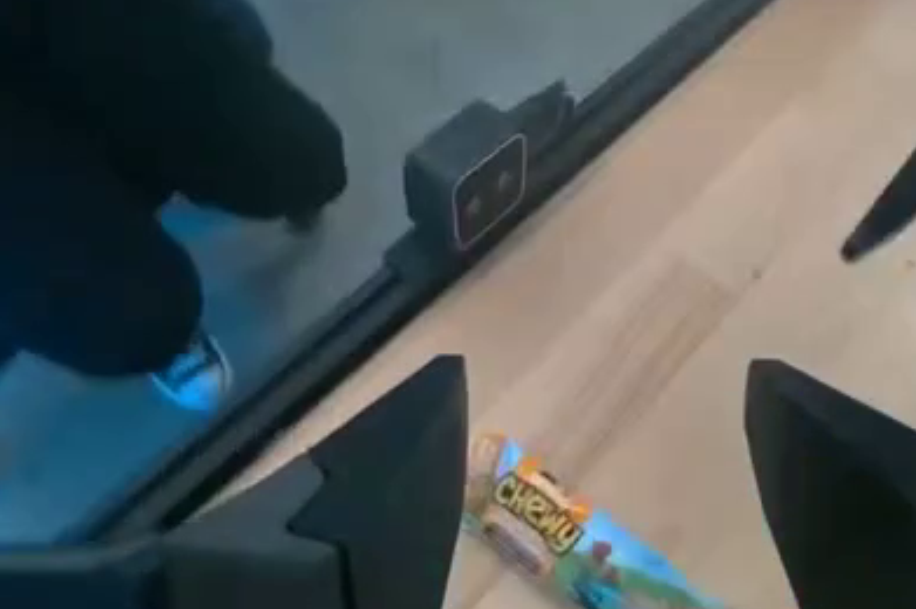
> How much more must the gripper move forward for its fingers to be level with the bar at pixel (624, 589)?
0.100 m
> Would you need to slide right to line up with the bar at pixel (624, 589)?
yes
